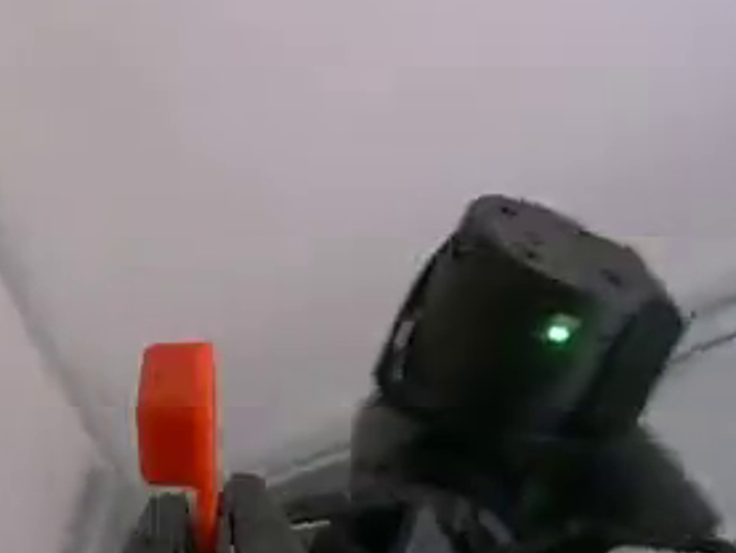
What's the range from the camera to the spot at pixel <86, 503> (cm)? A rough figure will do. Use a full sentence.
The spot at pixel <86, 503> has a depth from the camera of 95 centimetres.
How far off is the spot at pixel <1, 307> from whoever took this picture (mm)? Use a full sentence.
The z-distance from the camera to the spot at pixel <1, 307> is 922 millimetres.
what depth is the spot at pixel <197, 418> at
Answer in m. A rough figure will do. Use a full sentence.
Looking through the camera, the spot at pixel <197, 418> is about 0.08 metres away.
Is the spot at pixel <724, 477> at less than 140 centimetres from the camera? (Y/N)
Y
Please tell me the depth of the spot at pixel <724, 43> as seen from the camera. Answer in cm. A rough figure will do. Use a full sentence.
The estimated depth of the spot at pixel <724, 43> from the camera is 90 centimetres.
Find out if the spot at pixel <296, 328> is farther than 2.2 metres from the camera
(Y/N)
N
